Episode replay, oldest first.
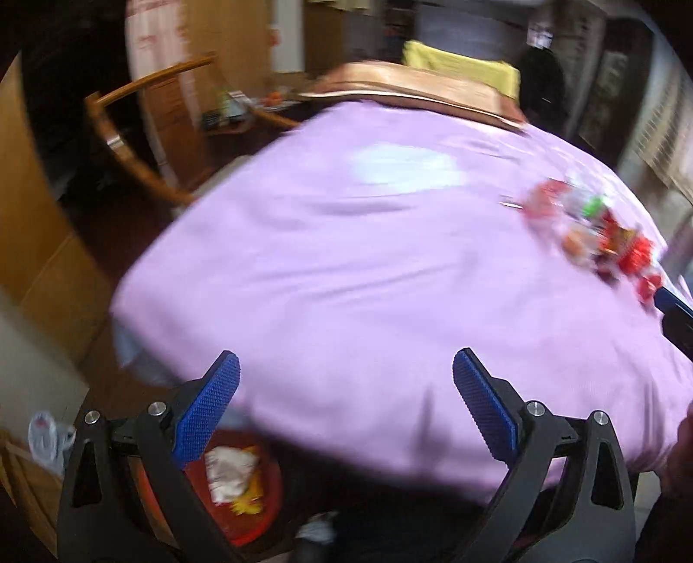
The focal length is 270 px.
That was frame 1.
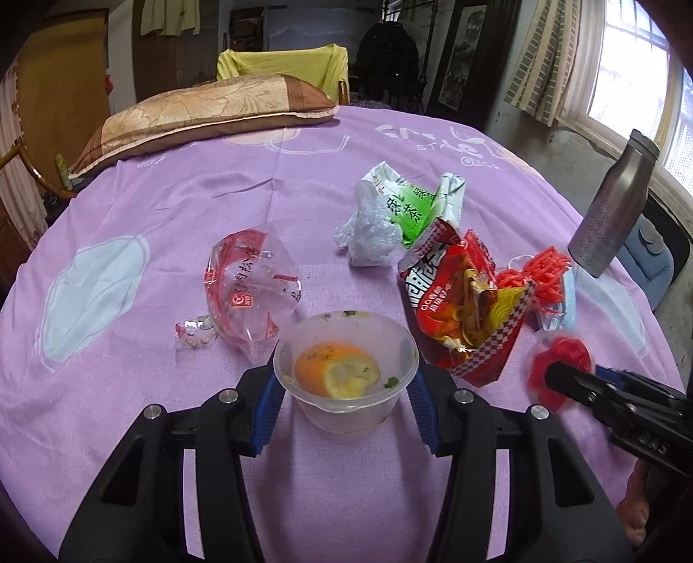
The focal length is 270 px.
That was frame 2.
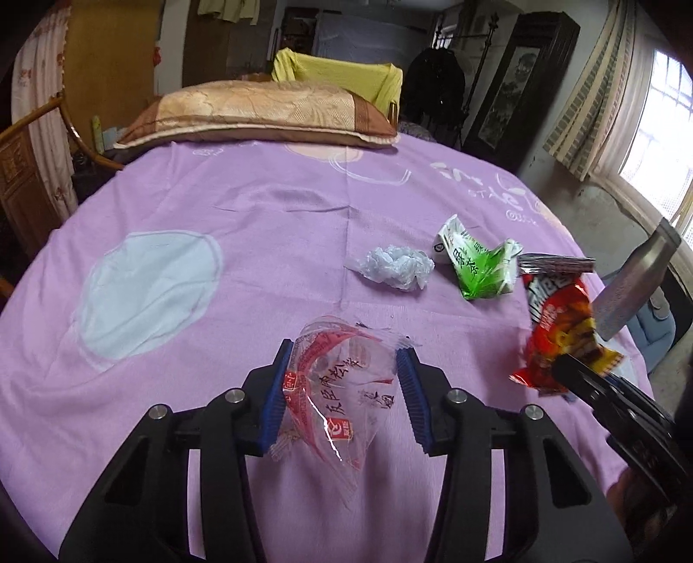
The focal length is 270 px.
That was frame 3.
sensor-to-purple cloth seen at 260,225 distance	0.27 m.
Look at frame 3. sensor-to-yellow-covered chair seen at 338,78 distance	0.92 m.
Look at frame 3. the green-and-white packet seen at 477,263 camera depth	0.28 m.
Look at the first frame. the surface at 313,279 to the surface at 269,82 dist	2.54 m.
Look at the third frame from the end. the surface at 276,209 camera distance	0.26 m.
